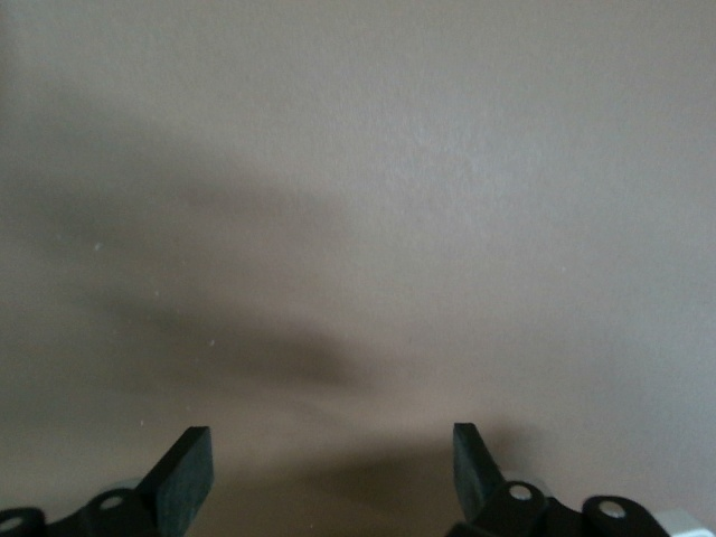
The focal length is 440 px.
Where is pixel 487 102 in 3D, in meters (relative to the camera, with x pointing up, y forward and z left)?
(0.075, 0.190, -0.055)

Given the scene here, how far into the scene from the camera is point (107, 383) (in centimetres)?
19.5

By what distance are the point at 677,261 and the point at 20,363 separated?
12.49 inches

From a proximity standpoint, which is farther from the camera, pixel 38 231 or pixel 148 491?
pixel 38 231

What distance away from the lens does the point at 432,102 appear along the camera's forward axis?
18.6 cm

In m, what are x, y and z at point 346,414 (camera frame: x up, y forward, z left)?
(-0.070, 0.216, 0.008)

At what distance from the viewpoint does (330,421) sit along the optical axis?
0.706ft

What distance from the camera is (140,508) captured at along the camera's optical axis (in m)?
0.103

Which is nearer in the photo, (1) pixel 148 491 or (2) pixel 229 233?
(1) pixel 148 491

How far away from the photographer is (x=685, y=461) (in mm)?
254

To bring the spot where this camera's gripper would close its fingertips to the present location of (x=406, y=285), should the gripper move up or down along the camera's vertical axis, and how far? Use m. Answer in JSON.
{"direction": "up", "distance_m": 0.056}

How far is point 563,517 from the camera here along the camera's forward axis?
0.102 metres

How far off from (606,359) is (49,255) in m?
0.271

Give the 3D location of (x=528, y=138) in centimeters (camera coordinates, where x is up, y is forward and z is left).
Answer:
(6.2, 19.6, -7.6)

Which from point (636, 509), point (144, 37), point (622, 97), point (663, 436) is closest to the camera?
point (636, 509)

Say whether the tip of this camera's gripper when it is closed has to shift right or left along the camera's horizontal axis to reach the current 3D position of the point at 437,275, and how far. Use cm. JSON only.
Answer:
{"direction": "right", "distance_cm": 4.6}

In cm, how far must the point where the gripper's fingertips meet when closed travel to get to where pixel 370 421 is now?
5.8

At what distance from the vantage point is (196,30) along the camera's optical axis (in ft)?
0.550

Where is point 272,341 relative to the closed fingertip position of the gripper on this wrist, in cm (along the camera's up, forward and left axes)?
(3.1, 3.7, 3.1)

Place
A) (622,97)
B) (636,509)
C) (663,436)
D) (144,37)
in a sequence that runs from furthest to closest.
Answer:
(663,436), (622,97), (144,37), (636,509)

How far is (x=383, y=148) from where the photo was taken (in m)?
0.188

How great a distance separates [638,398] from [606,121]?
0.496ft

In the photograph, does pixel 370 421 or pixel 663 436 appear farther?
pixel 663 436

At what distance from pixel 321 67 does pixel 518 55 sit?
3.38 inches

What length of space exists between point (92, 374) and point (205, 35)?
0.153 metres

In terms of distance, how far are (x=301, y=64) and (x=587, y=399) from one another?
0.221m

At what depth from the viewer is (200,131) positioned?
176 millimetres
